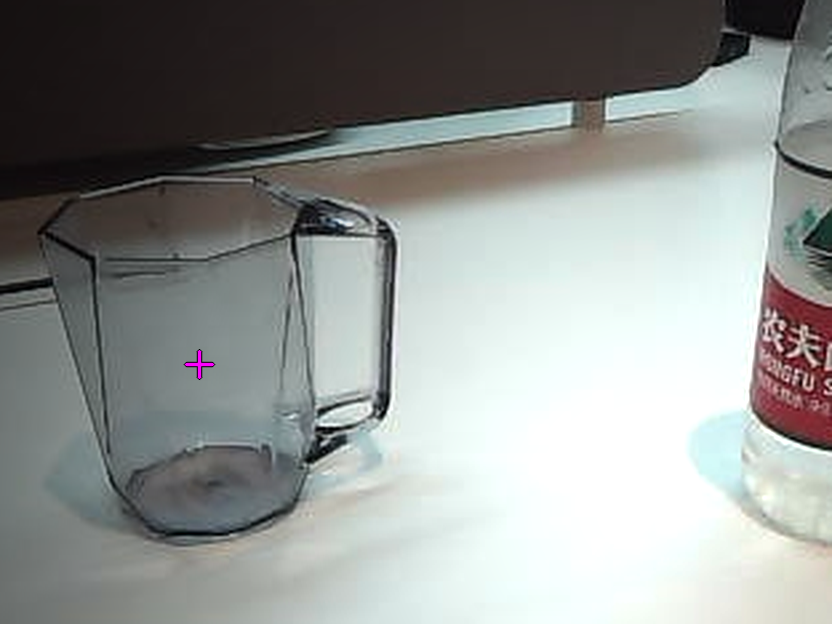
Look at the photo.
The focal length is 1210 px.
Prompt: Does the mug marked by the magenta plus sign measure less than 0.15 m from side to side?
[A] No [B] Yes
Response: B

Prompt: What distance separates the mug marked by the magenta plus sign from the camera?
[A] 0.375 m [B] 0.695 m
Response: A

